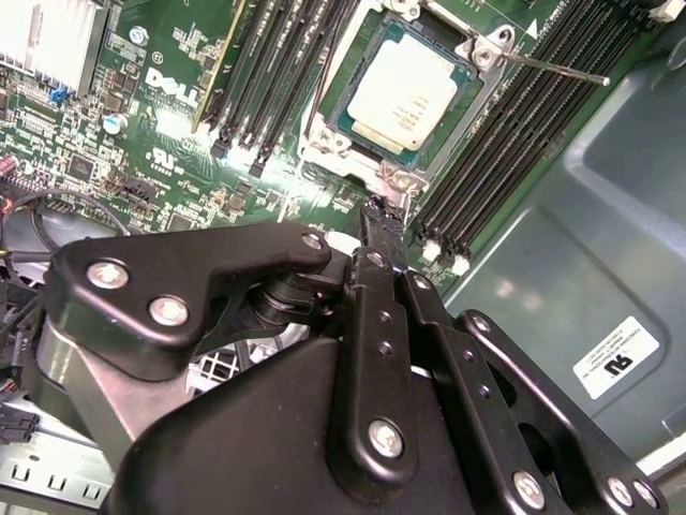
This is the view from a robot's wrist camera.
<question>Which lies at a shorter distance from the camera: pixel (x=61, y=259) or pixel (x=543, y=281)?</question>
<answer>pixel (x=61, y=259)</answer>
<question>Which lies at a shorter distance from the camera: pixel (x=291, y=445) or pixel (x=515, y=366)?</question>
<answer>pixel (x=291, y=445)</answer>
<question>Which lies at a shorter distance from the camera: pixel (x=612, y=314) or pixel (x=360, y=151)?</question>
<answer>pixel (x=612, y=314)</answer>
